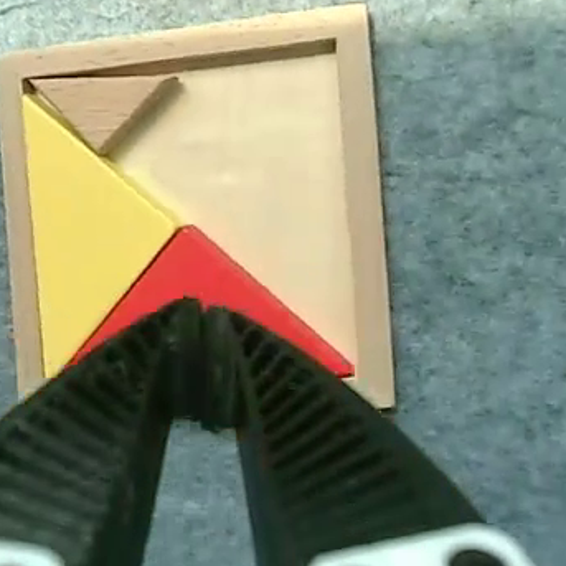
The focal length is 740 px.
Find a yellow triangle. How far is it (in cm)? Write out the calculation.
Pixel: (98, 233)
Opposite edges: (33, 237), (175, 226)
Span in the image = sqrt((175 - 33)^2 + (237 - 226)^2) = 142 px
Actual span ≈ 4.8 cm
Distance = focal length * actual span / span in the image = 740 * 4.8 / 142 = 25.0 cm
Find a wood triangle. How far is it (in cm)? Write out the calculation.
Pixel: (101, 109)
Opposite edges: (105, 78), (106, 154)
Span in the image = sqrt((106 - 105)^2 + (154 - 78)^2) = 76 px
Actual span ≈ 2.4 cm
Distance = focal length * actual span / span in the image = 740 * 2.4 / 76 = 23.4 cm
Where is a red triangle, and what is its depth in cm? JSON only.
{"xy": [190, 269], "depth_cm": 23.1}
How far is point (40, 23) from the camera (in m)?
0.250
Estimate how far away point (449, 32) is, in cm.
22.4
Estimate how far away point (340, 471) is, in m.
0.088
